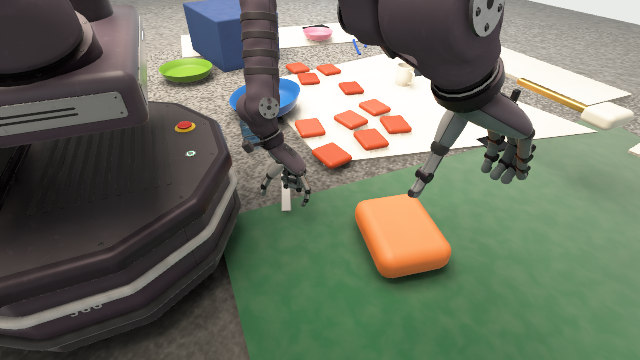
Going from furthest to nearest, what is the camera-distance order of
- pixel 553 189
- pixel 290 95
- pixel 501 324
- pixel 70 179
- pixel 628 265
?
pixel 290 95 → pixel 553 189 → pixel 628 265 → pixel 501 324 → pixel 70 179

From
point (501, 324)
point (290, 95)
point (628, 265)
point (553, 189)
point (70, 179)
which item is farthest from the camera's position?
point (290, 95)

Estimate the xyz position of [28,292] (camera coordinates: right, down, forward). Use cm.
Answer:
(-41.3, 15.9, 44.8)

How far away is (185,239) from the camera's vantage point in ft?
1.96

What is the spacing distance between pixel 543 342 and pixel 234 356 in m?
0.61

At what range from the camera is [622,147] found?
3.967 ft

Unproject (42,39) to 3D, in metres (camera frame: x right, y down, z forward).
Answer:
(-0.317, -0.160, 0.361)

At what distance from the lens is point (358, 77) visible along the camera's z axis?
1680mm

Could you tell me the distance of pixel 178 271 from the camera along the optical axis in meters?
0.61

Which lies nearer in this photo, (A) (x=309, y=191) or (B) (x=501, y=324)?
(B) (x=501, y=324)

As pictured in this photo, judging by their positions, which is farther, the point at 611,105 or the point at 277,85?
the point at 611,105

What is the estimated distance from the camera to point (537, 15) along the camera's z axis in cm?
299.2

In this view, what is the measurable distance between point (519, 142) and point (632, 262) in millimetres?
746

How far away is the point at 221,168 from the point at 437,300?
551mm

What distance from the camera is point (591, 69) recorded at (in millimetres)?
1883

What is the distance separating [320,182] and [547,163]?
0.81 m

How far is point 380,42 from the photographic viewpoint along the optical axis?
0.29 m

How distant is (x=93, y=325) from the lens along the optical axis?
0.55 meters

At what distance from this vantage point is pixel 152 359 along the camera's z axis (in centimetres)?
60.0

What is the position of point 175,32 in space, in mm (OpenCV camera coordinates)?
(-1047, -1069, 2292)

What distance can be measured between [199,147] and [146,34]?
2.05 meters

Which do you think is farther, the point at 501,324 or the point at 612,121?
the point at 612,121

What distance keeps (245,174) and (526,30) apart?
271.3 cm
